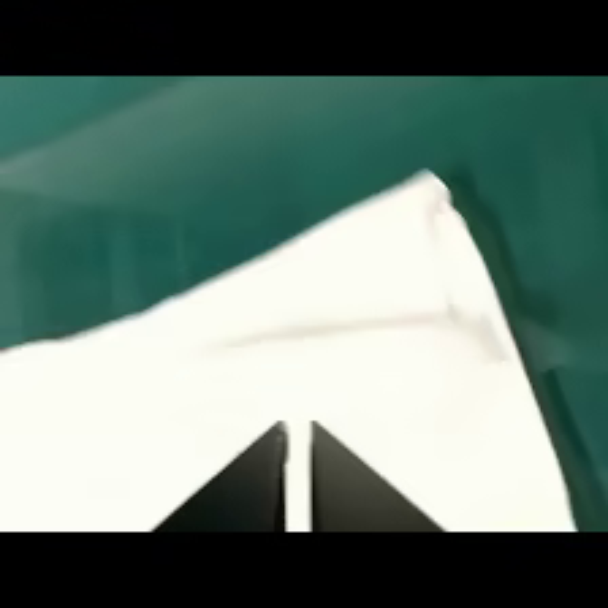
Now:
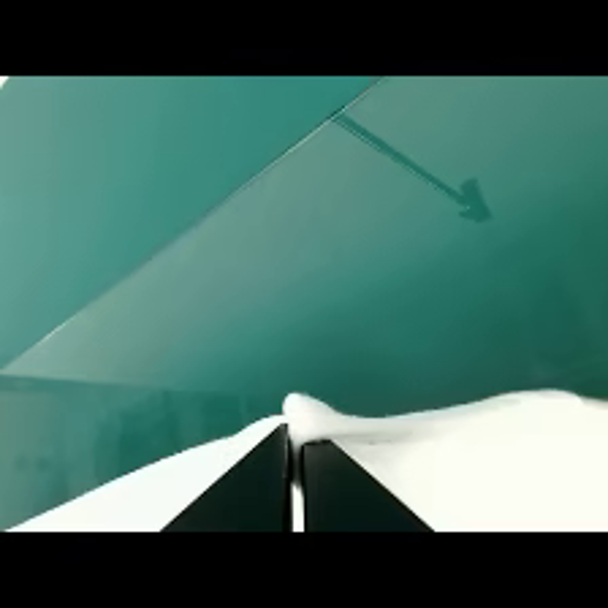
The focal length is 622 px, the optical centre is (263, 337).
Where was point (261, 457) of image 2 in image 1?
on the gripper
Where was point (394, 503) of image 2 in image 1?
on the gripper
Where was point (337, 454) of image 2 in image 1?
on the gripper
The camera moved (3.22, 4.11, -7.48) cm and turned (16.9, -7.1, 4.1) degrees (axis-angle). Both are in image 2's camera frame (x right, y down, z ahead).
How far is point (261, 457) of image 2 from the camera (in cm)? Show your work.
In image 1: it moves with the camera, so can't triangulate
Depth by eye ≈ 13.9 cm
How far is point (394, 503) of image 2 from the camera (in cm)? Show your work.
In image 1: it moves with the camera, so can't triangulate
Depth by eye ≈ 11.5 cm
